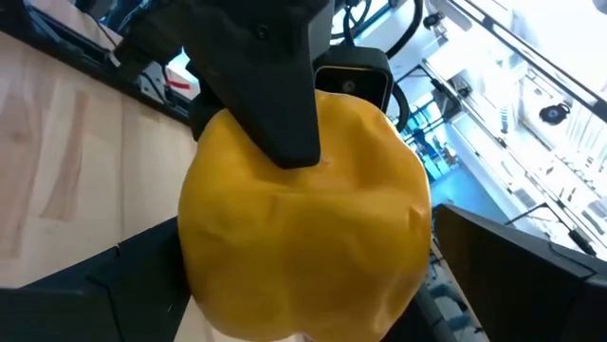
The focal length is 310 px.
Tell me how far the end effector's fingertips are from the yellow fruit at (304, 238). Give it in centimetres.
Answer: 3.5
